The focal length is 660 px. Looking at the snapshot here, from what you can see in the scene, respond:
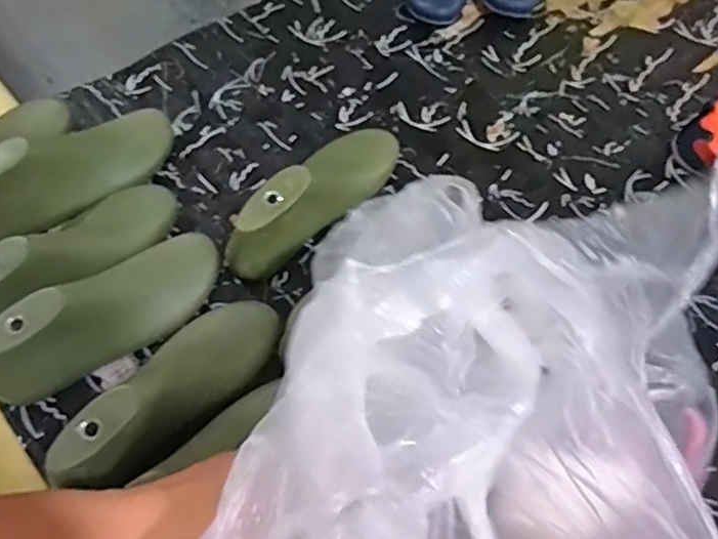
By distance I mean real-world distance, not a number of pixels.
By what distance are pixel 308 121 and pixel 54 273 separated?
0.332 meters

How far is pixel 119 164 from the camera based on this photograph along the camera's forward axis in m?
0.651

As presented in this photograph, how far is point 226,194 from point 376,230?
32.3 cm

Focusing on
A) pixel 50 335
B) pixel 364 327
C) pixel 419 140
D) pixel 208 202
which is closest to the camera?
pixel 364 327

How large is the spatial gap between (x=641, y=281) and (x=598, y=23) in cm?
67.3

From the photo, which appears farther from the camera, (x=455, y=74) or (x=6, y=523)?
(x=455, y=74)

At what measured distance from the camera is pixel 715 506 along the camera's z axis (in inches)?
23.11

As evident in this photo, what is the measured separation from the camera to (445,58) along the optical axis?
0.829m

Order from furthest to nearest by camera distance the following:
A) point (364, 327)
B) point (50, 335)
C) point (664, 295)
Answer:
point (50, 335)
point (364, 327)
point (664, 295)

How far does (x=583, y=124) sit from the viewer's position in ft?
2.605

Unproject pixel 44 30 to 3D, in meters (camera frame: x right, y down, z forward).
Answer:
(-0.428, -0.326, 0.884)

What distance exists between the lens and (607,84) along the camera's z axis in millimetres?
831

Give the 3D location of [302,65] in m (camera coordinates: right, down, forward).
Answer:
(-0.068, -0.247, 0.798)

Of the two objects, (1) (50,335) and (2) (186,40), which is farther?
(2) (186,40)

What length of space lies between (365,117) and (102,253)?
0.336m

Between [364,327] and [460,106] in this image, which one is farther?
[460,106]

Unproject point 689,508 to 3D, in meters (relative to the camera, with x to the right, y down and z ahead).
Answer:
(0.155, 0.112, 0.318)

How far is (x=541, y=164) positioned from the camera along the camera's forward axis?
0.755 m

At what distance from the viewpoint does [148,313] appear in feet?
1.889

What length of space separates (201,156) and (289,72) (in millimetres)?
160

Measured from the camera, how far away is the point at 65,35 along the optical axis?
88.7 cm

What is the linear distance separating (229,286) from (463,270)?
33.4 centimetres

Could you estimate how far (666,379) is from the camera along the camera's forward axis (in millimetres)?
466
